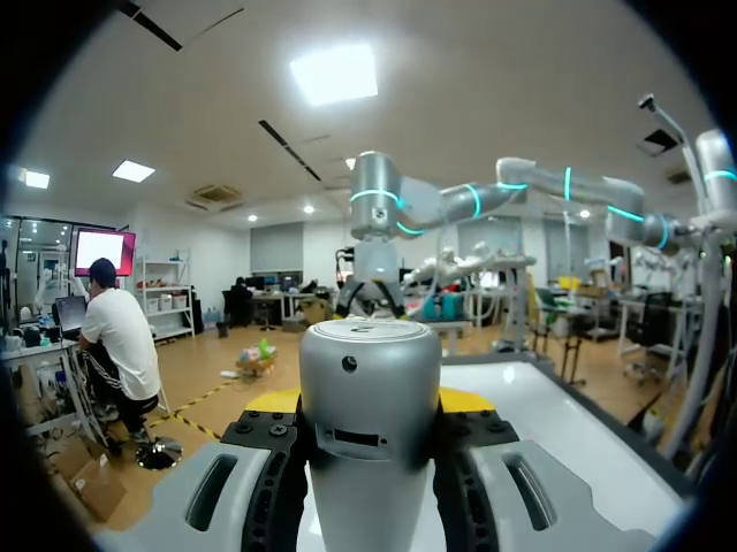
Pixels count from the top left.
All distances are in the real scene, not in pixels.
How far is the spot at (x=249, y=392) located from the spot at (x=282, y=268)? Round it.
379 centimetres
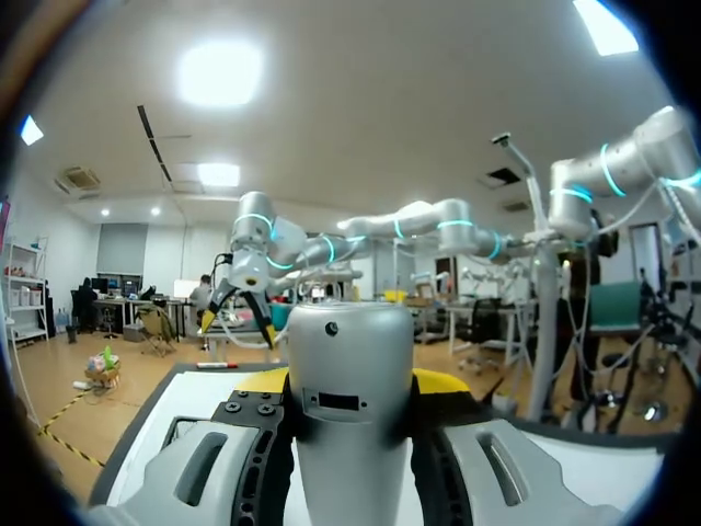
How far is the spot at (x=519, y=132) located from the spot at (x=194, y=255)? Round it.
572 centimetres
